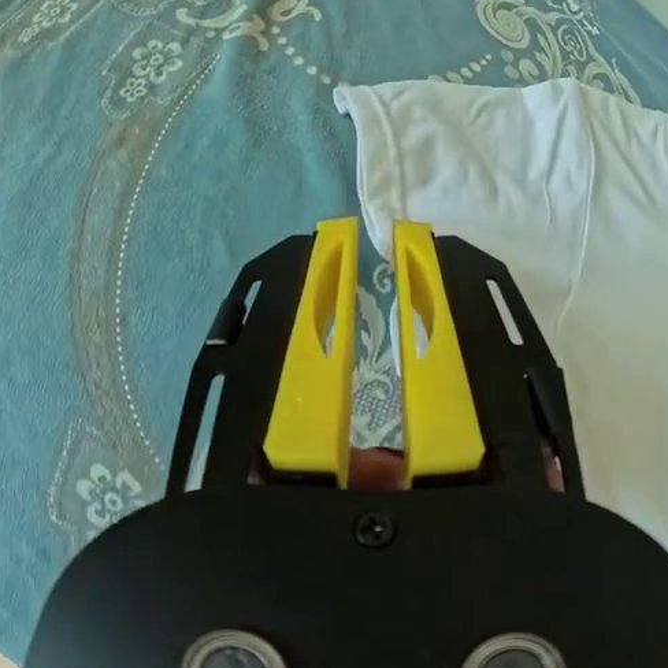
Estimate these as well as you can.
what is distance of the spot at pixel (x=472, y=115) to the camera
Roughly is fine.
28 cm.
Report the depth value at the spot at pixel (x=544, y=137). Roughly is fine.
29 cm.
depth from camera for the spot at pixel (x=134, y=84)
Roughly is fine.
23 cm.
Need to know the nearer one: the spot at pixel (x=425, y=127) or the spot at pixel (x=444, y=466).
The spot at pixel (x=444, y=466).
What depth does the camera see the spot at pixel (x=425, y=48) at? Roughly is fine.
28 cm.
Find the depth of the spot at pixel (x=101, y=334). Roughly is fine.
22 cm.
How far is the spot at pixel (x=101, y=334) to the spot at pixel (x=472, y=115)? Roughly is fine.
33 cm.
